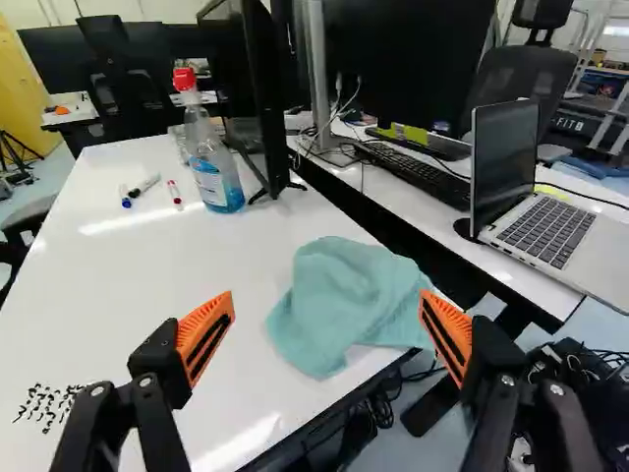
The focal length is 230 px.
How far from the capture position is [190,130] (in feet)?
1.46

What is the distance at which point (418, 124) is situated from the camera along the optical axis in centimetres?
57.2

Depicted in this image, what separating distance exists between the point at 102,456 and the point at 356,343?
250mm

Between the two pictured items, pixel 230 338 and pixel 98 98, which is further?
pixel 98 98

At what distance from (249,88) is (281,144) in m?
0.11

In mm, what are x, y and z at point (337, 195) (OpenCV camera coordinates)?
(39, -144, 670)

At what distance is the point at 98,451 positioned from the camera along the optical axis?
8.3cm

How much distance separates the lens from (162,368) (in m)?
0.11

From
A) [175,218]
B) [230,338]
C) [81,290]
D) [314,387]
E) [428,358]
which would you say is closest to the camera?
[314,387]

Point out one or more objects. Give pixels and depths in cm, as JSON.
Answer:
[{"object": "monitor", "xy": [257, 88], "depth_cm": 38.1}, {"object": "crumpled green towel", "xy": [344, 300], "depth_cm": 31.7}, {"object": "laptop", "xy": [550, 221], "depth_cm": 47.2}, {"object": "table", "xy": [129, 260], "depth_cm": 41.4}]

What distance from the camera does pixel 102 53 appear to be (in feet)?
3.29

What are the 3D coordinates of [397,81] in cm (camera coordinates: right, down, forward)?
(17.9, -40.1, 56.8)

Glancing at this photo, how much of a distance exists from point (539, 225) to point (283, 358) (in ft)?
1.76

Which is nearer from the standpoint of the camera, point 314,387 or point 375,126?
point 314,387

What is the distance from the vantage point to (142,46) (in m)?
1.16

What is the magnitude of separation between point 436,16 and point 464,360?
2.052 feet

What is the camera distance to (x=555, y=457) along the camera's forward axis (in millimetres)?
80

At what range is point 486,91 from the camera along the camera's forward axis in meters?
1.15
